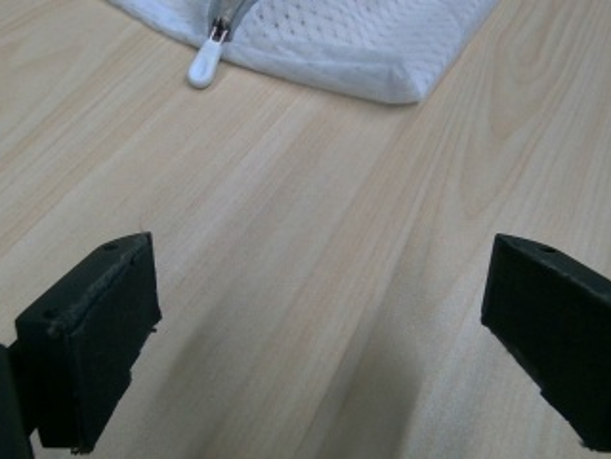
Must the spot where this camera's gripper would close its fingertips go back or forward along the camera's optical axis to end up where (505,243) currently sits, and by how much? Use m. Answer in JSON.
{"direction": "back", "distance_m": 0.024}

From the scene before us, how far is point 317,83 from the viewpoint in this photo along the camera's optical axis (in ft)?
0.567

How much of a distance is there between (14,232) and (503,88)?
0.649ft

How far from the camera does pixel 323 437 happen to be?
110 millimetres

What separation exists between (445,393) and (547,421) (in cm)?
2.9

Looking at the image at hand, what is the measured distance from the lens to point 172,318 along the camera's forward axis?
0.120m

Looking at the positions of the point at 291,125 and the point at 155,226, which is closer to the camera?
the point at 155,226

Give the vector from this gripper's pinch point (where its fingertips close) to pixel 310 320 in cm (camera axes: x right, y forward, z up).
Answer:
(-0.2, 1.1, -2.0)

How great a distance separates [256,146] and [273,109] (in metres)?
0.020

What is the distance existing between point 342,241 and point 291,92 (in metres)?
0.069

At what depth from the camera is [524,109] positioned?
0.590 ft

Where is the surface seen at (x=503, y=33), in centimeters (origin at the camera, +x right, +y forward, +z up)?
(9.5, 20.4, 9.5)

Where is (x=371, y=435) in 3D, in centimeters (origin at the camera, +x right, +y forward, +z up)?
(1.8, 11.2, -5.5)

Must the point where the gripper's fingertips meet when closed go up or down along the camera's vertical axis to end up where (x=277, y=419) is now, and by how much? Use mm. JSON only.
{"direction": "down", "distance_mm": 43}

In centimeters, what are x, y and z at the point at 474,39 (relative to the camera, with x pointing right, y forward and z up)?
(8.0, 20.0, 9.0)

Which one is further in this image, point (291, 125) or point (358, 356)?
point (291, 125)

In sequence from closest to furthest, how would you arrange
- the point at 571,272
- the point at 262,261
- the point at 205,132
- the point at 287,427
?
the point at 571,272, the point at 287,427, the point at 262,261, the point at 205,132

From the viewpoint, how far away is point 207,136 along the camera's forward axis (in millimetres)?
153

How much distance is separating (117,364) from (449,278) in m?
0.103

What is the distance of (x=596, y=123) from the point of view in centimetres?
18.1

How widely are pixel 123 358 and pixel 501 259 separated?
8.0 cm

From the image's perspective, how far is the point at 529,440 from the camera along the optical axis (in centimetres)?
11.6

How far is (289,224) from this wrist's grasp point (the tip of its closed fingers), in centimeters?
2.9

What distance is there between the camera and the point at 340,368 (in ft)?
0.390

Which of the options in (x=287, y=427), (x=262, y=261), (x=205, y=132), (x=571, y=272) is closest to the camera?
(x=571, y=272)

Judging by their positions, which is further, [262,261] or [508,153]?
[508,153]

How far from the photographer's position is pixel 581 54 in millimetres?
203
